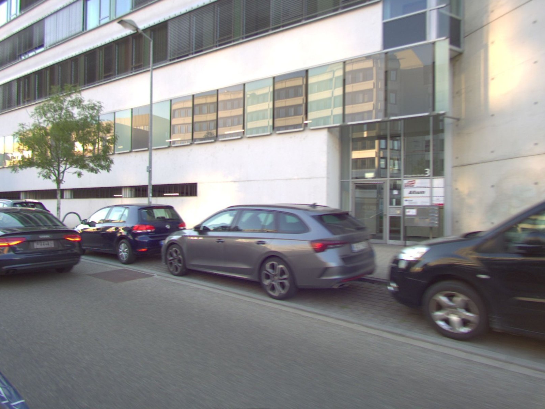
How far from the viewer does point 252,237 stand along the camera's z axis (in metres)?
5.59

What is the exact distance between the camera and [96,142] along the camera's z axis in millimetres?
12888

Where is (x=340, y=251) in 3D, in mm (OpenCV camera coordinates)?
(970, 650, 4925)

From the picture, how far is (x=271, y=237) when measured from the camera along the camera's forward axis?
5344 millimetres

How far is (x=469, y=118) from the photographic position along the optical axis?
10.8 meters

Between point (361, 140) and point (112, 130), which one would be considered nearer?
point (112, 130)

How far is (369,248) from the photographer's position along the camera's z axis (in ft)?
17.8

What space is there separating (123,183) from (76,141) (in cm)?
437

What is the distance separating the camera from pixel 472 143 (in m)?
10.7

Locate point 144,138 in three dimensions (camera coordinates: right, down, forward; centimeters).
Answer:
(-632, -318, 1656)

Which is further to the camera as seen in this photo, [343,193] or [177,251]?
[343,193]

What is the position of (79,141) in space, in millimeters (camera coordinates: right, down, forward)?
(-7138, -2264, 12312)

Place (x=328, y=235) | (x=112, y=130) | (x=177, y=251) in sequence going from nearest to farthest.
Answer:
(x=328, y=235) → (x=177, y=251) → (x=112, y=130)

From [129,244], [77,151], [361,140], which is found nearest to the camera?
[129,244]

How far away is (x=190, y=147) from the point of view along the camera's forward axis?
15.2m

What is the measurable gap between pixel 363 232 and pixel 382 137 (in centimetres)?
946

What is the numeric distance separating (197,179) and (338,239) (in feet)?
36.1

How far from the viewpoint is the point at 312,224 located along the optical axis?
5.11 m

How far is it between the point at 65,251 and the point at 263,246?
360 centimetres

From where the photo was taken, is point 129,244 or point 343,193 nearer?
point 129,244

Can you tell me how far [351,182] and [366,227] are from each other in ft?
30.1

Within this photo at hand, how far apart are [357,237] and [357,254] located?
0.79 feet

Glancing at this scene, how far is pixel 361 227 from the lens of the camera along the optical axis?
5428 millimetres
